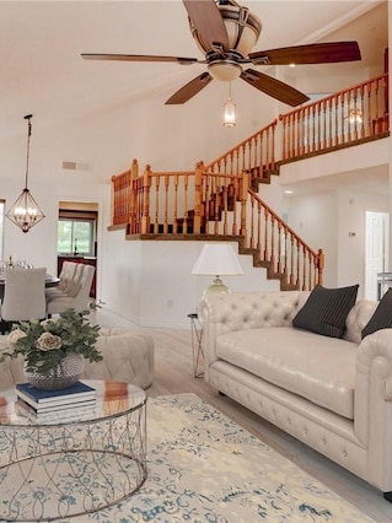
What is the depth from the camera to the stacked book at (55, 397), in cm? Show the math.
Edge pixels: (17, 398), (96, 396)
Actual size across the view ≈ 36.1 cm
Apparent size = √((96 − 17)² + (398 − 396)²) = 79 px
Focal length ≈ 490 px
Depth = focal length × actual size / apparent size = 490 × 36.1 / 79 = 223.9 cm
